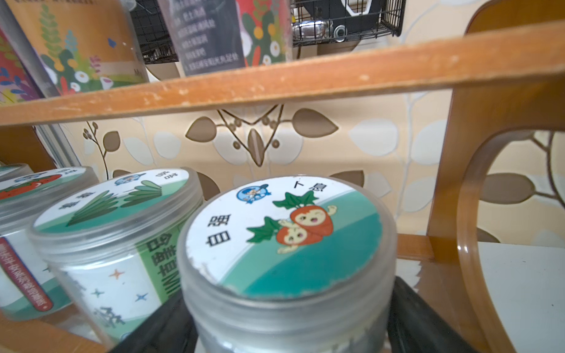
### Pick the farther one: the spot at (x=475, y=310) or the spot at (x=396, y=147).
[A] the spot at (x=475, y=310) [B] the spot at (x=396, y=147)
[B]

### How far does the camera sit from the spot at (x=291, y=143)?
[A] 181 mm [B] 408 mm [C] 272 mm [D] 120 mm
[B]

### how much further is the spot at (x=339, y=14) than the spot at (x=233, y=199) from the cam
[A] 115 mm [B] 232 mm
[A]

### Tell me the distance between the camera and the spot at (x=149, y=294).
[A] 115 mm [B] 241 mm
[A]

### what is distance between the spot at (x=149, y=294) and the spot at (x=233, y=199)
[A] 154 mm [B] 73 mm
[B]

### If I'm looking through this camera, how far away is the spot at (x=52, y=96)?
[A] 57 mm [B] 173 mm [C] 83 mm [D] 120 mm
[D]

